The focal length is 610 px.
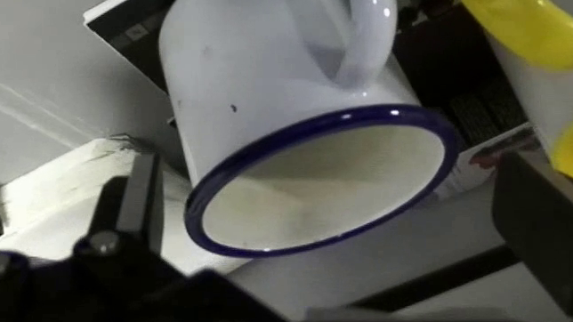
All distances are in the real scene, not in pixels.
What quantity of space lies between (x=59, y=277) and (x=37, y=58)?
13.7 cm

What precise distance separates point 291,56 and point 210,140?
1.39 inches

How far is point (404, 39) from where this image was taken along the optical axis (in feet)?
0.94

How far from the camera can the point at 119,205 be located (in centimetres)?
13.1

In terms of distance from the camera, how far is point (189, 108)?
0.643 ft

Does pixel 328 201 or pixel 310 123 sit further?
pixel 328 201

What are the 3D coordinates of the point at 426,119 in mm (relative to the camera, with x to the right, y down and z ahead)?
(39, -12, 178)

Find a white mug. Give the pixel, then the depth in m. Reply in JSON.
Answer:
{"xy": [258, 38], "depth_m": 0.187}

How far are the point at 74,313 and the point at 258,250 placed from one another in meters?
0.13

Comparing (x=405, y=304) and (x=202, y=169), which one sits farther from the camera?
(x=405, y=304)

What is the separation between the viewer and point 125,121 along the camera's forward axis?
0.28m

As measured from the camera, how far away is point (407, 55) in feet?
0.98

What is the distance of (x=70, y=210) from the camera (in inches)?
11.09

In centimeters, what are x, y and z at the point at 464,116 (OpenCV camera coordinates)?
(9.4, -2.5, 34.5)

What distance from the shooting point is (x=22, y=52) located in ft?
0.71

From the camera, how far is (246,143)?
17.1cm

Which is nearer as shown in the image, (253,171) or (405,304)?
(253,171)

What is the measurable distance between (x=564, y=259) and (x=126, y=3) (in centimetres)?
15.3
